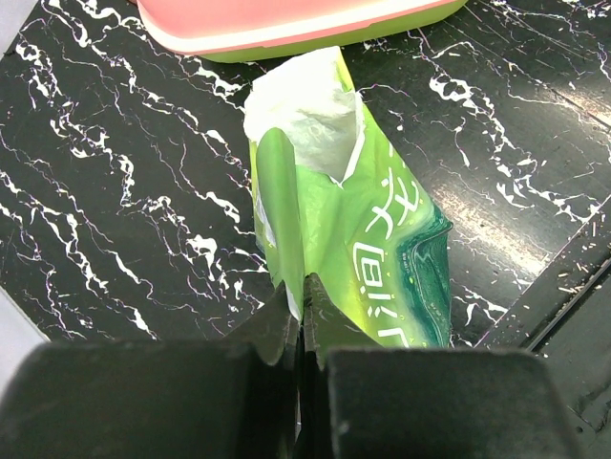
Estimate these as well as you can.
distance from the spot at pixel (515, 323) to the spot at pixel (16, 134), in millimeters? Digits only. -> 660
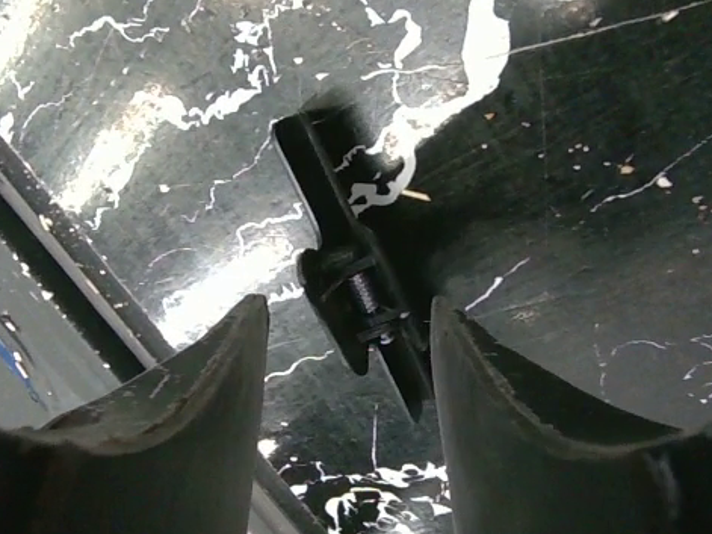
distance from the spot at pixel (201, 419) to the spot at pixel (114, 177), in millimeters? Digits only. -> 160
